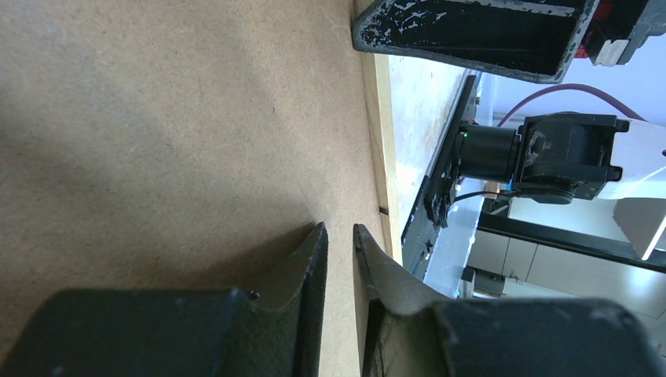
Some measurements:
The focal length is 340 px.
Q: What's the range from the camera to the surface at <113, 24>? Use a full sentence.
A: From where the picture was taken, the surface at <113, 24> is about 0.066m away.
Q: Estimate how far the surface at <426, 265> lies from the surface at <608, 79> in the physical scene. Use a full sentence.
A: Measured point to point, the surface at <608, 79> and the surface at <426, 265> are 0.478m apart.
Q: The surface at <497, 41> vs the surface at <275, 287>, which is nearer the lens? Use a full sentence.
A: Looking at the surface at <497, 41> and the surface at <275, 287>, what sits nearer the lens is the surface at <275, 287>.
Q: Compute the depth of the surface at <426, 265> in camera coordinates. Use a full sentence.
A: From the lens, the surface at <426, 265> is about 0.396m away.
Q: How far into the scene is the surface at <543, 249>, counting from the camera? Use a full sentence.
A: The surface at <543, 249> is at a depth of 4.027m.
